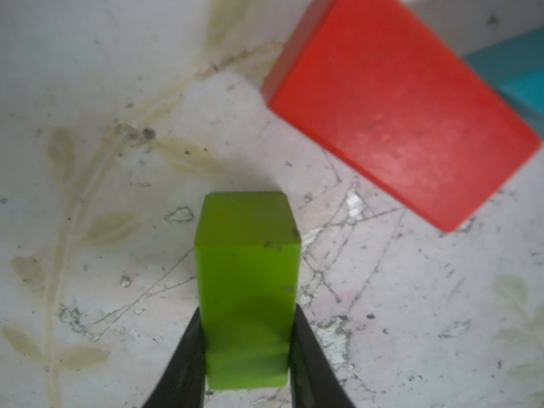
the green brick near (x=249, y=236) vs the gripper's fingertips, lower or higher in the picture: Higher
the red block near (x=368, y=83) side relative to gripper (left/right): Right
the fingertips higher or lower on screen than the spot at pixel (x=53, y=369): Higher
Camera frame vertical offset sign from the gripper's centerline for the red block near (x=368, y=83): Up
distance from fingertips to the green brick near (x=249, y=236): 4.3cm
